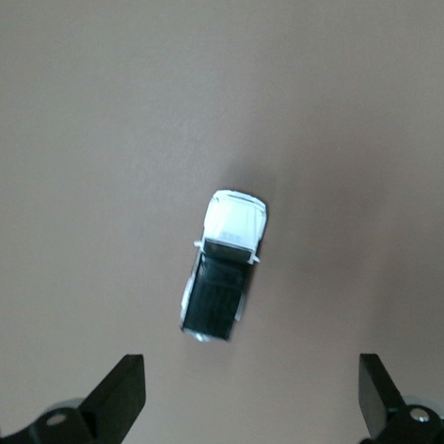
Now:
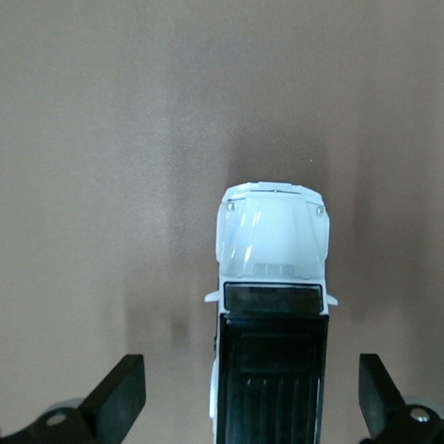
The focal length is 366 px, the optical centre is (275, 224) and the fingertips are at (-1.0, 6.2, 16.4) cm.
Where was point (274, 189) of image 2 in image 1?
[241, 197]
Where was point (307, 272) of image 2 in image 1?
[247, 242]
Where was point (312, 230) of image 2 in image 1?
[255, 222]
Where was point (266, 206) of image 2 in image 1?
[234, 205]
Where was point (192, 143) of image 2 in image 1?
[204, 161]
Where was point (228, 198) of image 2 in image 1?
[216, 196]
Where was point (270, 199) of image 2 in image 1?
[237, 203]
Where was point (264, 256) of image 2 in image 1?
[228, 230]
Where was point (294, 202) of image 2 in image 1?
[249, 206]
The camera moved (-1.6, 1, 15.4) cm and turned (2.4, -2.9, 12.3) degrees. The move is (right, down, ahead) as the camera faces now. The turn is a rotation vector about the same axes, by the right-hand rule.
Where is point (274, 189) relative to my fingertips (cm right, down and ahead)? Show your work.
Same point in image 1: (241, 197)
Lens distortion: small
Corrected for the turn = (241, 197) rotated by (-2.4, 2.9, -12.3) degrees = (256, 218)
Parallax in y = 218 - 189 = 29 px
Pixels from centre = 218 - 224 = -6 px
Depth = (focal length * move down - pixels from centre * move ahead) / parallax = (366 * 1 - (-6) * 15.4) / 29 = (366 - (-92.4)) / 29 = 458.4 / 29 = 15.8 cm
Right of the camera = (x - centre x) * depth / focal length = (274 - 275) * 15.8 / 366 = 0.0 cm
Down from the camera = (y - centre y) * depth / focal length = (189 - 224) * 15.8 / 366 = -1.5 cm
From the fingertips = (right, down, depth) - fingertips = (0.0, -1.5, 15.8) - (-1.0, 6.2, 16.4) = (1.0, -7.7, -0.6) cm
Between the fingers? no
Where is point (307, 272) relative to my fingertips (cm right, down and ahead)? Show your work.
Same point in image 1: (247, 242)
Lens distortion: small
Corrected for the turn = (247, 242) rotated by (-2.4, 2.9, -12.3) degrees = (271, 261)
Parallax in x = 271 - 307 = -36 px
Pixels from centre = 271 - 275 = -4 px
Depth = (focal length * move right - pixels from centre * move ahead) / parallax = (366 * (-1.6) - (-4) * 15.4) / (-36) = (-585.6 - (-61.6)) / (-36) = -524 / (-36) = 14.6 cm
Right of the camera = (x - centre x) * depth / focal length = (307 - 275) * 14.6 / 366 = 1.3 cm
Down from the camera = (y - centre y) * depth / focal length = (272 - 224) * 14.6 / 366 = 1.9 cm
From the fingertips = (right, down, depth) - fingertips = (1.3, 1.9, 14.6) - (-1.0, 6.2, 16.4) = (2.3, -4.3, -1.8) cm
Between the fingers? no
